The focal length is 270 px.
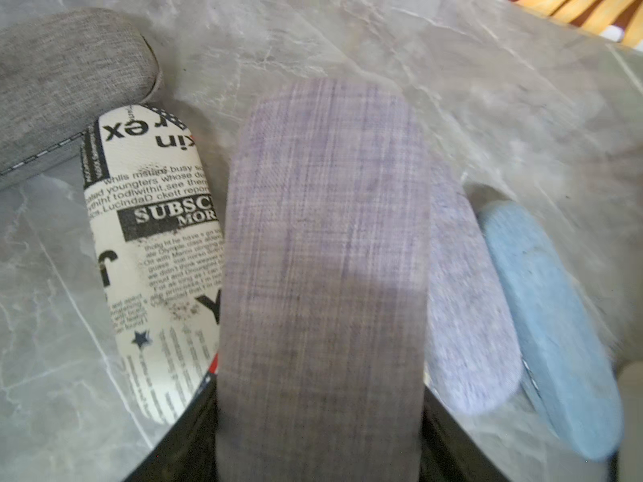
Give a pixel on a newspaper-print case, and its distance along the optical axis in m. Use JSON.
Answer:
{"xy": [155, 250], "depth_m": 0.131}

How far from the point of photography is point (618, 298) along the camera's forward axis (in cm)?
23.1

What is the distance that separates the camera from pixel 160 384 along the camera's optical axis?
126mm

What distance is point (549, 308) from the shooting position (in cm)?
17.7

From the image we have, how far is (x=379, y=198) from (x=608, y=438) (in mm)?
231

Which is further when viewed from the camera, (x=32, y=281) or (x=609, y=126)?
(x=609, y=126)

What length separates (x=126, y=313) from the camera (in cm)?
12.5

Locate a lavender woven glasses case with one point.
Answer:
(325, 250)

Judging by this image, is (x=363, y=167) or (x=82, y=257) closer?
(x=363, y=167)

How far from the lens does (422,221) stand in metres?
0.073

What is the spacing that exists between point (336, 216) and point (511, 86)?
269 millimetres

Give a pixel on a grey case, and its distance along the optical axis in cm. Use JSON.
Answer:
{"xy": [25, 92], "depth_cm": 13.2}

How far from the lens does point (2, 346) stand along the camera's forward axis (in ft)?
0.468

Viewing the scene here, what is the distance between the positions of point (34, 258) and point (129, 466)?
12.3 cm

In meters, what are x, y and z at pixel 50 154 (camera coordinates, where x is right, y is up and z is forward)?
(-0.154, 0.046, 0.148)

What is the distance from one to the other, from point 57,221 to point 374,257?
0.633 feet

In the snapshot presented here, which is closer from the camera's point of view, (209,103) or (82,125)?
(82,125)

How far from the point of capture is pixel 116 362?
0.152 m

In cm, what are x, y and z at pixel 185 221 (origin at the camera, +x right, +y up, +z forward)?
(-7.1, 1.0, 14.0)

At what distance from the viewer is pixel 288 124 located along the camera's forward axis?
78mm
